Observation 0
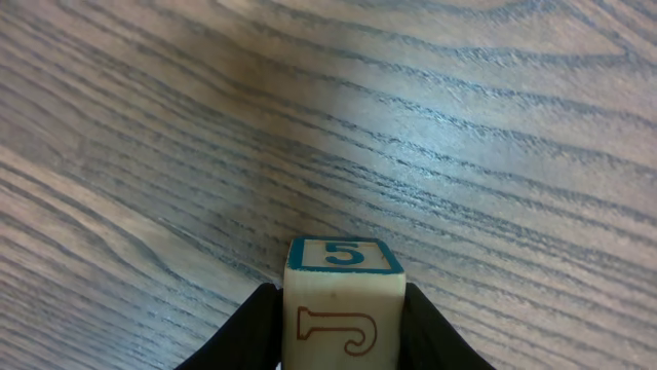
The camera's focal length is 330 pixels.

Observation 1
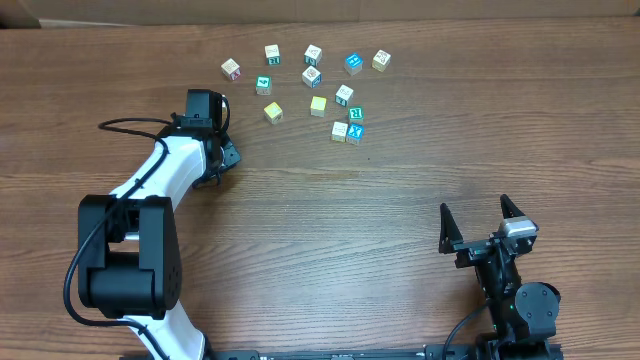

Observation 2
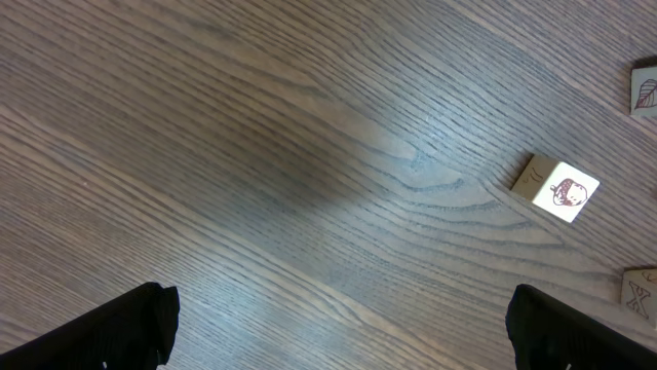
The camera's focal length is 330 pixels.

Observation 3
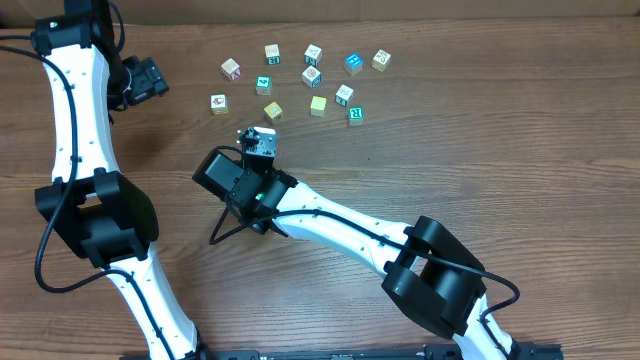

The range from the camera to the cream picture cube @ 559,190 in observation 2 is twenty-one centimetres.
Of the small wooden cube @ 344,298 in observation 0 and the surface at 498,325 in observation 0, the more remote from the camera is the surface at 498,325 in observation 0.
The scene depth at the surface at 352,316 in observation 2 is twenty-six centimetres.
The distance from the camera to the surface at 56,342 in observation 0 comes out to eleven centimetres.
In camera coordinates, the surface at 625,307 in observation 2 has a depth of twenty-six centimetres.
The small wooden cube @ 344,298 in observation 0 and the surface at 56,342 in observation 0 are ten centimetres apart.
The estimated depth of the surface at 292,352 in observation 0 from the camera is eight centimetres.
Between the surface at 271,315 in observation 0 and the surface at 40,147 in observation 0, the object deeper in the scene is the surface at 40,147 in observation 0.
